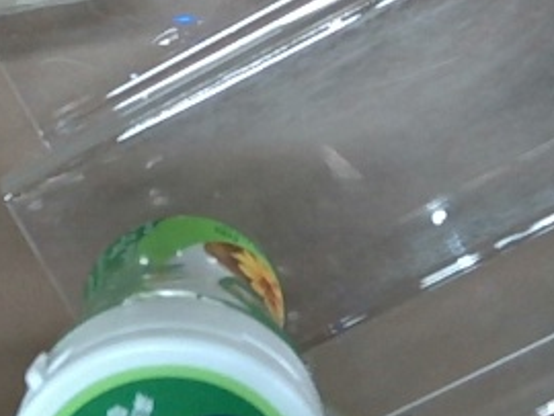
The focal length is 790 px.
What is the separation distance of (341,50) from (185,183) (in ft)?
0.243

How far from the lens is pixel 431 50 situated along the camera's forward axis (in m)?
0.284

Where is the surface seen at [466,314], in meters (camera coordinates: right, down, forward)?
(0.071, 0.040, 0.308)

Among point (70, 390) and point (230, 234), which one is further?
point (230, 234)

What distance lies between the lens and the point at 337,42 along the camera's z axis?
0.923 ft

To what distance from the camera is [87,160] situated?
285 mm

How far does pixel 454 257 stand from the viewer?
0.302 m

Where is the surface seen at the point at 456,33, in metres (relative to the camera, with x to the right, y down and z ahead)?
(0.063, -0.062, 0.283)

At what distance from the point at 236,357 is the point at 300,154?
170 mm

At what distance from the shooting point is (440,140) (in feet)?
0.958

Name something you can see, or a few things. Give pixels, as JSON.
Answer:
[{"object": "clear acrylic stepped rack", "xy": [472, 140]}]

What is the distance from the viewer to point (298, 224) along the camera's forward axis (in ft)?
0.968

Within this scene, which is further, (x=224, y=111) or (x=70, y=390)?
(x=224, y=111)

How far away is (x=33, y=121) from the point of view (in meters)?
0.281

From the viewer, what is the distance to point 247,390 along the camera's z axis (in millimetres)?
125

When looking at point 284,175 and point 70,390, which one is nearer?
point 70,390

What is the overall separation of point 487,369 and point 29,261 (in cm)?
17.9
